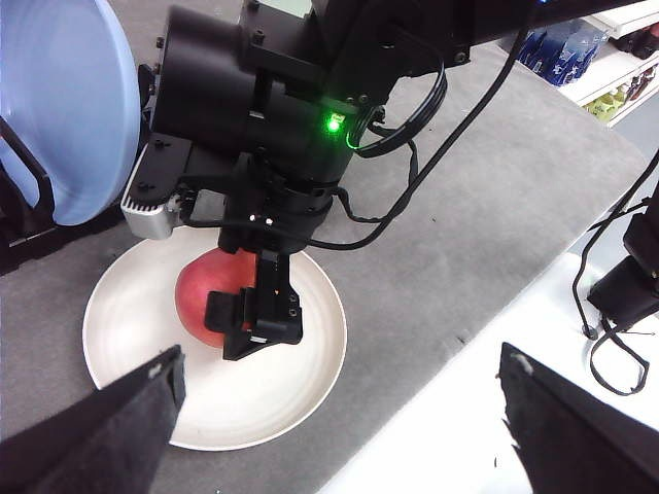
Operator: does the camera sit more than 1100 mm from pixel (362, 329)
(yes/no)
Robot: no
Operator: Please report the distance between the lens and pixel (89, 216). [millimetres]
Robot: 371 mm.
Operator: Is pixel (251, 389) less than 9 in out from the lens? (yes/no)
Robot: no
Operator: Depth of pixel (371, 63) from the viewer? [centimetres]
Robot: I'd estimate 21.5 cm.
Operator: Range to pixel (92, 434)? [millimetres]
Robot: I'd say 82 mm.
